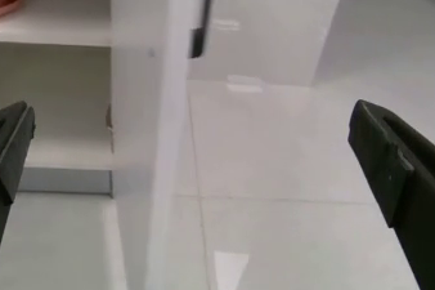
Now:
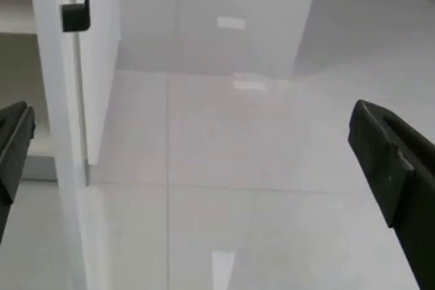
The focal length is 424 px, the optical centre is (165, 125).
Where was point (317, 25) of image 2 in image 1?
[330, 30]
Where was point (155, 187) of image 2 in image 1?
[187, 198]
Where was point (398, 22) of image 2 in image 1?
[409, 27]
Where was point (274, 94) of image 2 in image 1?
[296, 101]
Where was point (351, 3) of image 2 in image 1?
[362, 8]
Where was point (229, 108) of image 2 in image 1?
[253, 116]
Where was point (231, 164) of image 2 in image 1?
[260, 173]
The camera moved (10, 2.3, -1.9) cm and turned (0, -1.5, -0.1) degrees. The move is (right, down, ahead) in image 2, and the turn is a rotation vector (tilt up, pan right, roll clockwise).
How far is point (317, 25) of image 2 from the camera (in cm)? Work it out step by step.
In image 1: (330, 30)
Lens distortion: small
With the camera's turn undone = (330, 30) rotated by (0, 1.5, 0.1) degrees = (343, 29)
Disparity in x = 343 − 317 = 26 px
Pixels from centre = 343 − 165 = 178 px
Depth = (focal length × move right − pixels from centre × move ahead) / disparity = (424 × 10 − 178 × (-1.9)) / 26 = (4240 − (-338.2)) / 26 = 4578.2 / 26 = 176.1 cm
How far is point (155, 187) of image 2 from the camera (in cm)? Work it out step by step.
In image 1: (187, 198)
Lens distortion: small
With the camera's turn undone = (187, 198) rotated by (0, 1.5, 0.1) degrees = (198, 198)
Disparity in x = 198 − 155 = 43 px
Pixels from centre = 198 − 165 = 33 px
Depth = (focal length × move right − pixels from centre × move ahead) / disparity = (424 × 10 − 33 × (-1.9)) / 43 = (4240 − (-62.7)) / 43 = 4302.7 / 43 = 100.1 cm
